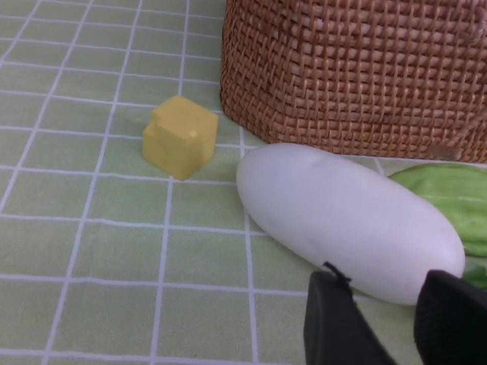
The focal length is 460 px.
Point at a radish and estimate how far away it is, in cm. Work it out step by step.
Pixel: (334, 211)
Edges: (326, 261), (376, 173)
Apparent size = √((376 − 326)² + (261 − 173)²) = 101 px
Actual size ≈ 5.0 cm
Distance = focal length × actual size ÷ apparent size = 460 × 5.0 ÷ 101 = 22.8 cm
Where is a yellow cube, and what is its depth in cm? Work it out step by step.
Pixel: (178, 142)
Edges: (163, 170), (197, 105)
Apparent size = √((197 − 163)² + (170 − 105)²) = 73 px
Actual size ≈ 4.6 cm
Distance = focal length × actual size ÷ apparent size = 460 × 4.6 ÷ 73 = 29.0 cm
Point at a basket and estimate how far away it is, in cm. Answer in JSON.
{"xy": [384, 79], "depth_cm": 27.5}
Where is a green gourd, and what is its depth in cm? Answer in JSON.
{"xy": [476, 194], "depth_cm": 23.6}
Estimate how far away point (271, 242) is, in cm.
25.9
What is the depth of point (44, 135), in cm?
30.7
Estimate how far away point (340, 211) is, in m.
0.213
